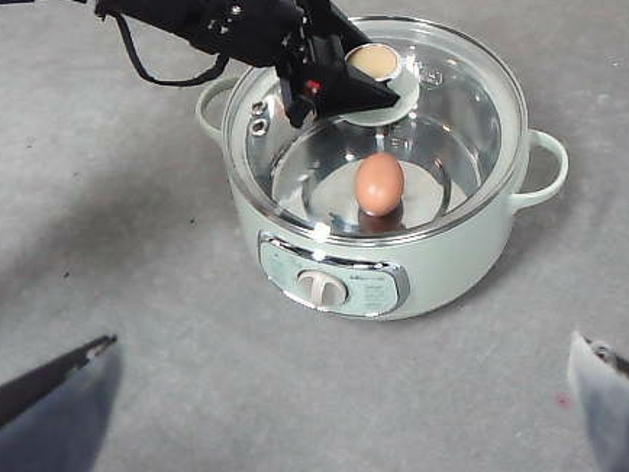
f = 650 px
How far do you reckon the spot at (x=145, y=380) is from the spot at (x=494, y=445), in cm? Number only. 28.9
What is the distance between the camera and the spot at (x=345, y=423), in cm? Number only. 51.9
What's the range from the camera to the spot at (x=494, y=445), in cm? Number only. 49.4
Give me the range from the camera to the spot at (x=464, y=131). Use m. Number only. 0.572
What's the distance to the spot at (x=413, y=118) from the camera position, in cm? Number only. 60.1
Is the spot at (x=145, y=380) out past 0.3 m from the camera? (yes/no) Yes
